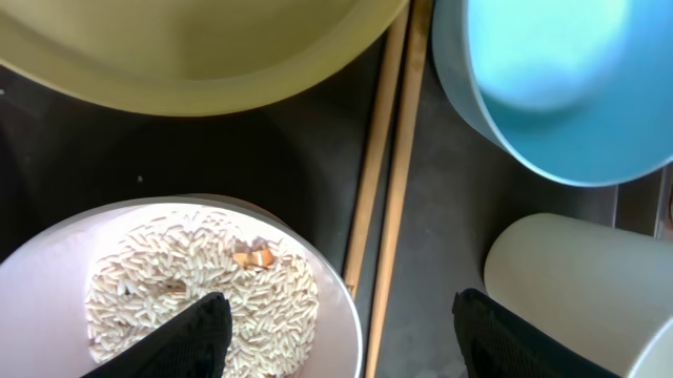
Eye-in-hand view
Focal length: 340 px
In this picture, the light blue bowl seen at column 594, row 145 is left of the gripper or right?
Right, that's it.

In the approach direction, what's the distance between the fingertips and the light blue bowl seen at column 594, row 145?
Looks like 6.1cm.

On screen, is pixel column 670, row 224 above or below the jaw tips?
Pixel column 670, row 224 appears above the jaw tips in the image.

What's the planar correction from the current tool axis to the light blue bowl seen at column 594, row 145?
Go 10.5cm right and 2.8cm up.

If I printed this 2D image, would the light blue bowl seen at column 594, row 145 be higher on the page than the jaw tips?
Yes.

